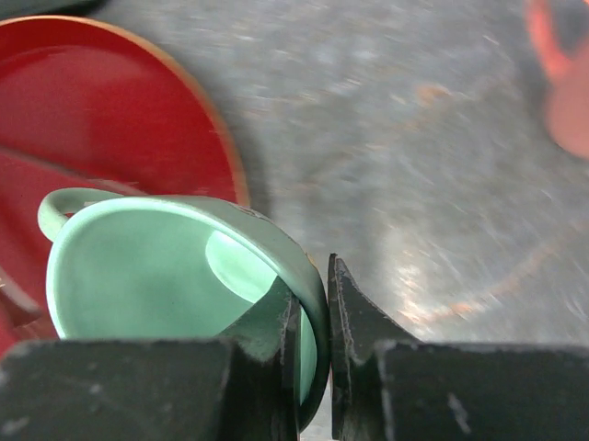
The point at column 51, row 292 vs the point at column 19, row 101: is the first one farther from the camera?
nope
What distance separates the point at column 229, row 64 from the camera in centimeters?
29.1 cm
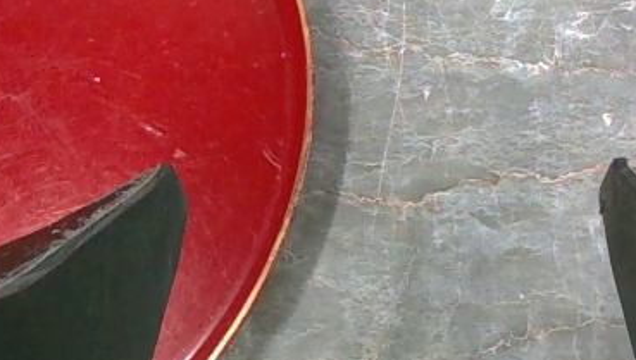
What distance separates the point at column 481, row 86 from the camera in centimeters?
29.0 cm
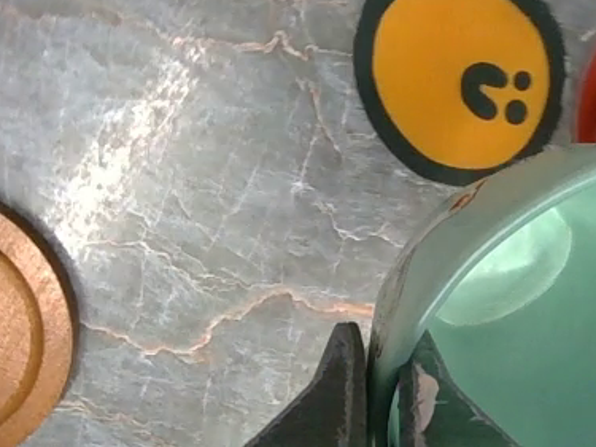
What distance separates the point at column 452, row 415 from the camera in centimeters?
9.0 cm
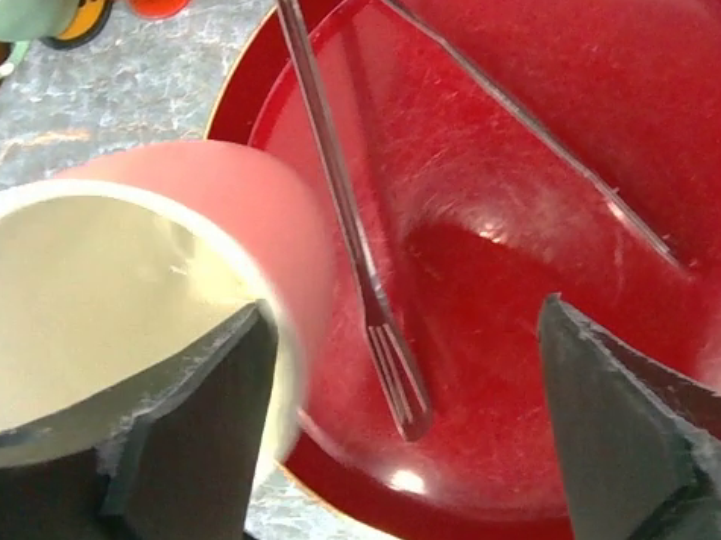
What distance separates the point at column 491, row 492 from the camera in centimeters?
29.5 cm
